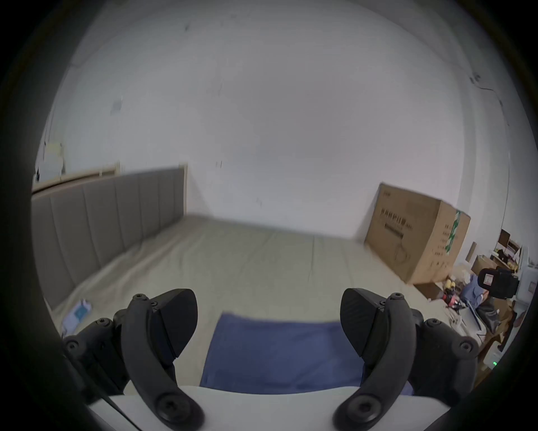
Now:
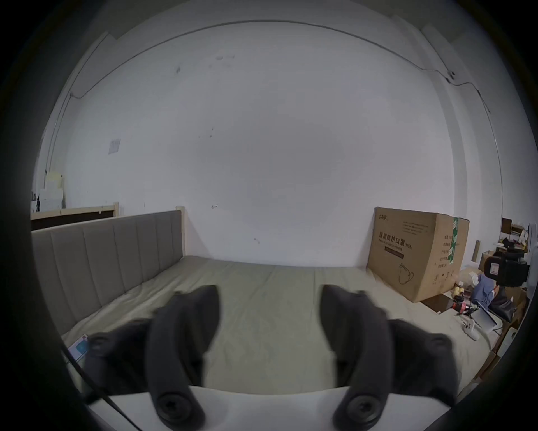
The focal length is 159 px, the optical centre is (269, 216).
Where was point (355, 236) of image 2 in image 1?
[357, 209]
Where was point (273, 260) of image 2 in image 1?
[274, 223]
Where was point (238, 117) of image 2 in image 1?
[249, 77]
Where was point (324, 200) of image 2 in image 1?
[331, 168]
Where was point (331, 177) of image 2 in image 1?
[340, 146]
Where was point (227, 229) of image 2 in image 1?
[230, 189]
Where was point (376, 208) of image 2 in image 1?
[381, 184]
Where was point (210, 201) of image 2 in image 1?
[214, 159]
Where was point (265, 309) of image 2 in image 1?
[264, 269]
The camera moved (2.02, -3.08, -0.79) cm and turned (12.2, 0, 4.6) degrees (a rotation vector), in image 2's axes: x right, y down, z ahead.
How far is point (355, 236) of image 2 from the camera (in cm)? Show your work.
Match in image 1: (357, 209)
Lens distortion: too large to triangulate
Depth: about 113.1 cm
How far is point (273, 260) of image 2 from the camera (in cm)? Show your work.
Match in image 1: (274, 223)
Lens distortion: small
With the camera's turn undone = (274, 223) rotated by (-12.2, 0, -4.6) degrees = (276, 257)
Parallax in x = 276 - 273 = 3 px, too small to triangulate
Depth: about 116.2 cm
